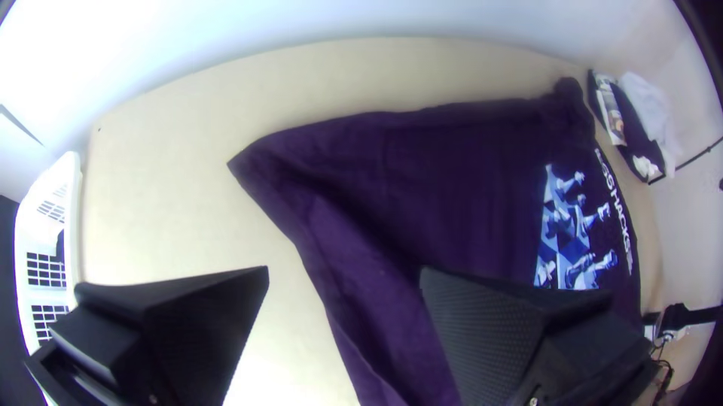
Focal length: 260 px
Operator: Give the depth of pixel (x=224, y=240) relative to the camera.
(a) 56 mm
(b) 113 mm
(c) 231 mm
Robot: c
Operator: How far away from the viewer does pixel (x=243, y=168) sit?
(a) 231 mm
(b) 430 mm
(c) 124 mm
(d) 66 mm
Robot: a
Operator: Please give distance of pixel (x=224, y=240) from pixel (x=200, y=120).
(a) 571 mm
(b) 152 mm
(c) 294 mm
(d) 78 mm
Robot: b
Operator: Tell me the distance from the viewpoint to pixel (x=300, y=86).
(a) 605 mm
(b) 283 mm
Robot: b
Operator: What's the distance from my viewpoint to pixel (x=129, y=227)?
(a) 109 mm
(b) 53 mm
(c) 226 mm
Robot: c
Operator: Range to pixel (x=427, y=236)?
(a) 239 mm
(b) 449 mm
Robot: a
